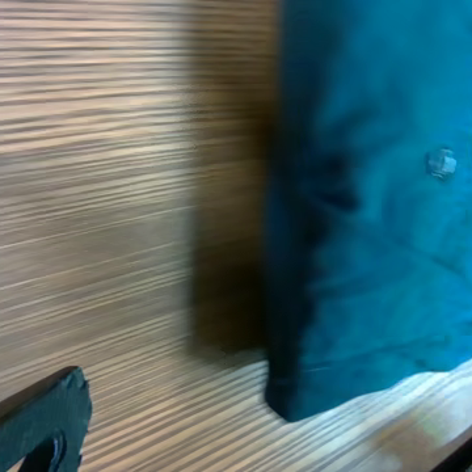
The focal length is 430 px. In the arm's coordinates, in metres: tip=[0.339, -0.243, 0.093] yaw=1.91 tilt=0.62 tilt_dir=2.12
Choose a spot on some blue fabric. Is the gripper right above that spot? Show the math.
Blue fabric: pixel (424, 78)
Where the gripper would land: (152, 248)
Offset right in the image ≈ 0.103 m
Offset up in the image ≈ 0.069 m
Image right, in the arm's axes = (cos(yaw), sin(yaw)) = (cos(1.91), sin(1.91)) = (-0.333, 0.943)
Image up, in the arm's axes = (-sin(yaw), cos(yaw)) = (-0.943, -0.333)
Move = offset right * image right + offset up * image up = 0.103 * (-0.333, 0.943) + 0.069 * (-0.943, -0.333) = (-0.099, 0.074) m
Target = tip + move = (0.339, -0.243) + (-0.099, 0.074) = (0.240, -0.169) m
Length of the move = sqrt((-0.099)^2 + 0.074^2) = 0.124 m
Lined up (within 0.02 m)? 0.124 >= 0.02, so no
